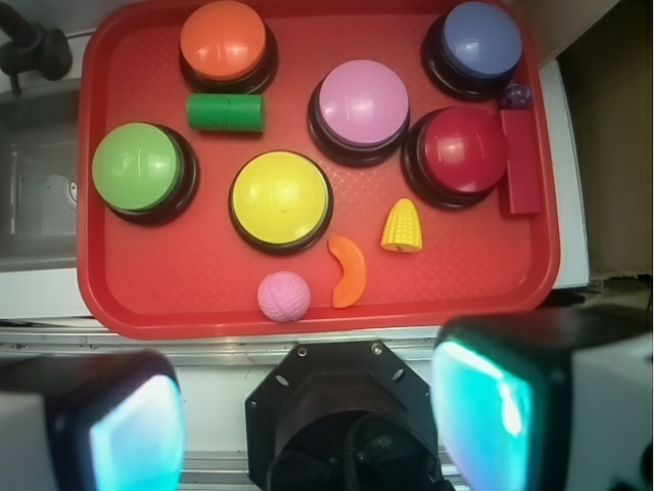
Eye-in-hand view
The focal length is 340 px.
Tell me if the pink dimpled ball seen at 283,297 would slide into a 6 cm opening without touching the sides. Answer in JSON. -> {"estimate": true}
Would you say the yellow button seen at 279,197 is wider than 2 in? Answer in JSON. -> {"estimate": true}
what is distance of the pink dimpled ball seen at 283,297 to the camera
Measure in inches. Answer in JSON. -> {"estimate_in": 10.2}
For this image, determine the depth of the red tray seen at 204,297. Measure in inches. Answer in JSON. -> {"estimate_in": 11.3}
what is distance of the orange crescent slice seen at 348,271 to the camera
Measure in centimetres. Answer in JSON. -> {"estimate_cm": 27.6}
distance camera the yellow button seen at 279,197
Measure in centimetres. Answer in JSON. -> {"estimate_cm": 26.1}
